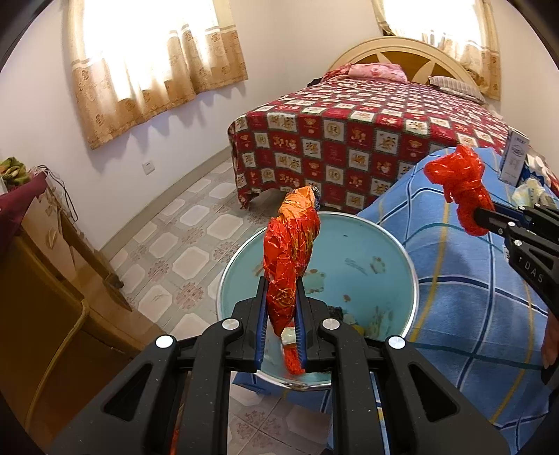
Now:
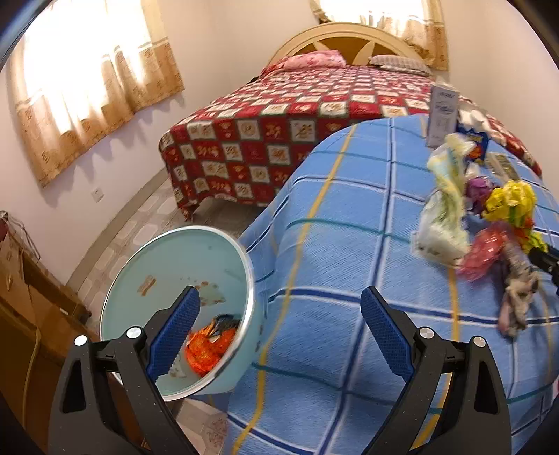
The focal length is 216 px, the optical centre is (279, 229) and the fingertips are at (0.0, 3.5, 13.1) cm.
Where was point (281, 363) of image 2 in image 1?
[429, 338]
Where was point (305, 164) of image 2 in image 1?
[419, 177]
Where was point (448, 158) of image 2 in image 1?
[527, 196]
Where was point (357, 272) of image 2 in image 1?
[483, 267]
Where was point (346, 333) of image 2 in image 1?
[482, 308]
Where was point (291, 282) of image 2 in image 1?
[437, 271]
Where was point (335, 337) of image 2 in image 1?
[475, 311]
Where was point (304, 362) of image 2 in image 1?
[452, 333]
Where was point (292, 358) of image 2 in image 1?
[443, 331]
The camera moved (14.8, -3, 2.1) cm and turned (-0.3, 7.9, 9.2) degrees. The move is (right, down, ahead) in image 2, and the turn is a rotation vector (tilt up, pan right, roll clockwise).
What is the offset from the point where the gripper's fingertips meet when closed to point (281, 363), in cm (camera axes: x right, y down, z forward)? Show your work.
Match in image 1: (429, 338)
Lens distortion: too large to triangulate
Estimated depth ≈ 16.3 cm
Right of the camera ≈ 0.1 cm
Down from the camera ≈ 11.7 cm
Offset = (right, down, depth) − fingertips = (0.1, 11.7, 16.3) − (0.0, 3.5, 13.1) = (0.1, 8.2, 3.2) cm
Is that point where the fingertips would close? no
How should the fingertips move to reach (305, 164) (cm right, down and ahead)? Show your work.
Match in image 1: (419, 177)
Lens distortion: too large to triangulate
Estimated depth ≈ 32.1 cm
Right of the camera ≈ 4.0 cm
Down from the camera ≈ -10.1 cm
Offset = (right, down, depth) − fingertips = (4.0, -10.1, 32.1) − (0.0, 3.5, 13.1) = (4.0, -13.6, 19.0) cm
Is that point where the fingertips would close? no
